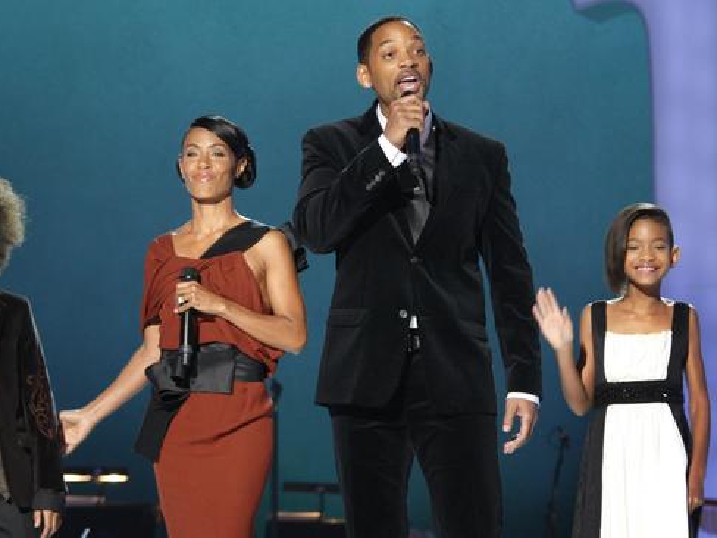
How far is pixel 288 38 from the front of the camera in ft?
50.7

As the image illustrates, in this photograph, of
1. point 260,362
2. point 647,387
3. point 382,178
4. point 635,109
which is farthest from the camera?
point 635,109

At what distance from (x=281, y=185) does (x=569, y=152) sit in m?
1.63

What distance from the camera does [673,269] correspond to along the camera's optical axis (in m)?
14.3

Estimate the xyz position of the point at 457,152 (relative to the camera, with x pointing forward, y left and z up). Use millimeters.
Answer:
(5731, -207, 244)

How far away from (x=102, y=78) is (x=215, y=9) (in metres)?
0.75

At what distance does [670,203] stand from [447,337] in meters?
9.22

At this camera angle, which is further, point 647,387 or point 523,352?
point 647,387

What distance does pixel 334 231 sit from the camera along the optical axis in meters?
5.32

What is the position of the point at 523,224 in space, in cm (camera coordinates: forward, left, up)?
(1521, -92, 25)

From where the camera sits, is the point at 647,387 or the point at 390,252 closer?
the point at 390,252

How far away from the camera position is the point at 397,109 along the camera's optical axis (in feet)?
16.8

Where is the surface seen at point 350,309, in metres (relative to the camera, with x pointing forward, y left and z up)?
(5.59, 0.02, -0.08)

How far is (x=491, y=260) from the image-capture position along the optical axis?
5724 millimetres

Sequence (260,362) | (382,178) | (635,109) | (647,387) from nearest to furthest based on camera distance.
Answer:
1. (382,178)
2. (260,362)
3. (647,387)
4. (635,109)

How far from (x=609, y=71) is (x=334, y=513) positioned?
289 cm

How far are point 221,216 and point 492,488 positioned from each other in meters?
1.62

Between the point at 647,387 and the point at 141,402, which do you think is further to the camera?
the point at 141,402

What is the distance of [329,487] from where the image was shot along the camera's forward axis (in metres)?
13.9

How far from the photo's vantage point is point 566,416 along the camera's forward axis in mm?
15028

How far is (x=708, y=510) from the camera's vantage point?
13349 mm

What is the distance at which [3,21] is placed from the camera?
15283 mm

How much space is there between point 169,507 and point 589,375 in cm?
283
